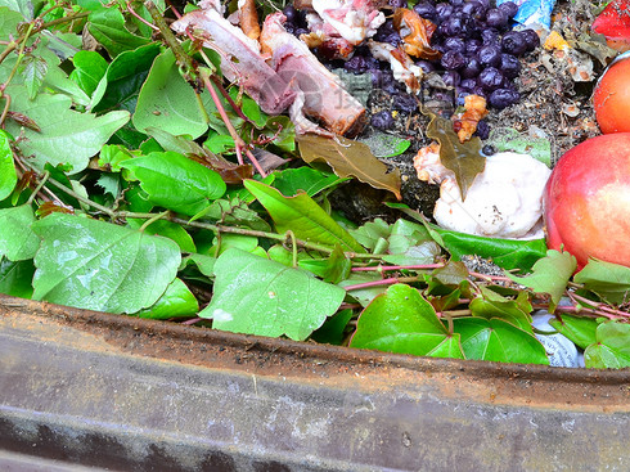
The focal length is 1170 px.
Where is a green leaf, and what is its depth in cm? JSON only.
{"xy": [102, 265], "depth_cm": 50.4}
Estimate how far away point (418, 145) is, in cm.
61.5
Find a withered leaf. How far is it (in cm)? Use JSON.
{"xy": [350, 161], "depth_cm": 57.4}
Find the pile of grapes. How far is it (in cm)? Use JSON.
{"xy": [457, 50], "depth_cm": 64.0}
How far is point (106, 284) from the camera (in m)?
0.499
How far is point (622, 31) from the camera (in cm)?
64.2
